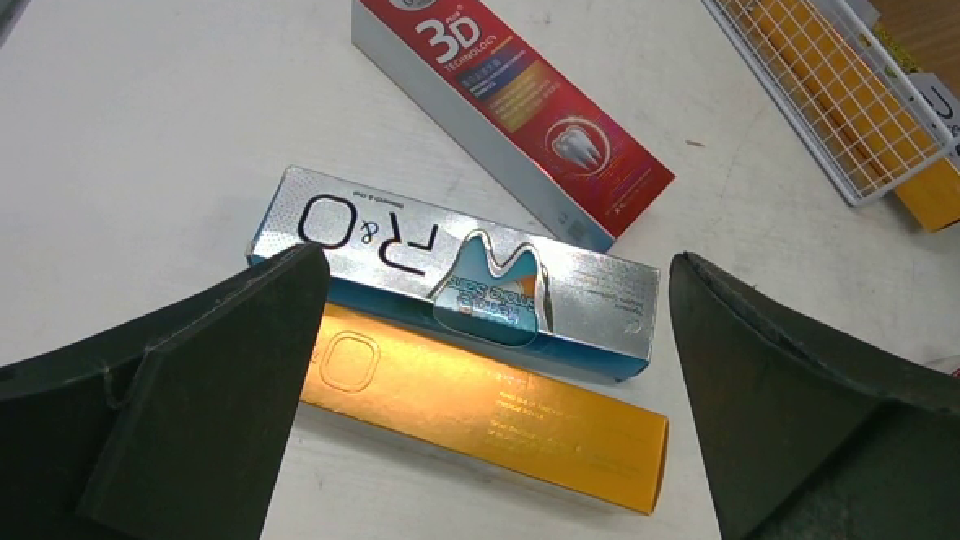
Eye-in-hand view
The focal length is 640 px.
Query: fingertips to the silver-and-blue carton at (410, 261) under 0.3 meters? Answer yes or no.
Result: yes
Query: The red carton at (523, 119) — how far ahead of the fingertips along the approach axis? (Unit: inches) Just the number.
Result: 6
